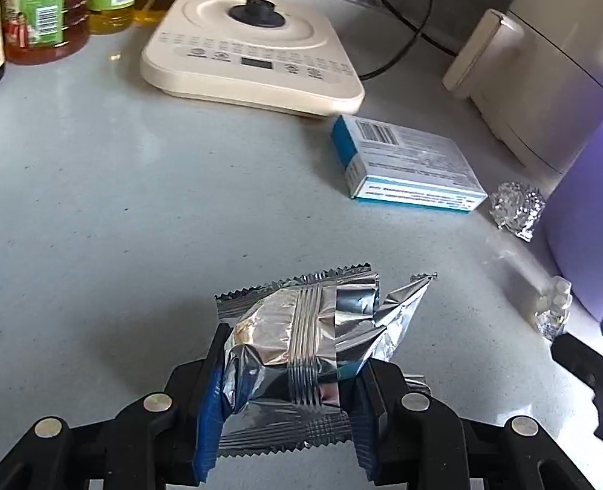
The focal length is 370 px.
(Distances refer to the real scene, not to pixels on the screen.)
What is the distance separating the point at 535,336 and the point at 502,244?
0.077 m

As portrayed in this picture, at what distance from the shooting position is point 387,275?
201mm

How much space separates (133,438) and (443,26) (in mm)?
540

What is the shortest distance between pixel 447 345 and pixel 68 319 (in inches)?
7.31

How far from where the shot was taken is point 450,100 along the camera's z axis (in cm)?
38.9

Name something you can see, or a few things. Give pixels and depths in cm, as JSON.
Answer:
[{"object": "foil wrapper", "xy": [309, 337], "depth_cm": 9.9}]

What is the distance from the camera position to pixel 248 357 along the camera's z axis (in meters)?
0.095

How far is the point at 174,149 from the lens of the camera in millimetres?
210

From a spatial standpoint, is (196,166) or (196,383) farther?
(196,166)

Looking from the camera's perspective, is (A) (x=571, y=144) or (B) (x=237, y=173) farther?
(A) (x=571, y=144)

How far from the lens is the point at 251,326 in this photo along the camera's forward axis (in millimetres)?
101

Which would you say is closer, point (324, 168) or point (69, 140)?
point (69, 140)

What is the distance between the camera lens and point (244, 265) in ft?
0.582

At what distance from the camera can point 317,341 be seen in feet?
0.324

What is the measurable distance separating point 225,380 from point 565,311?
22.2cm

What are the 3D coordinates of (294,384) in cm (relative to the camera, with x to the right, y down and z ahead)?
(-0.2, 3.6, 9.2)

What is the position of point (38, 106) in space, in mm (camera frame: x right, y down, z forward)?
(-182, -96, 198)

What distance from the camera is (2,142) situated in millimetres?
172
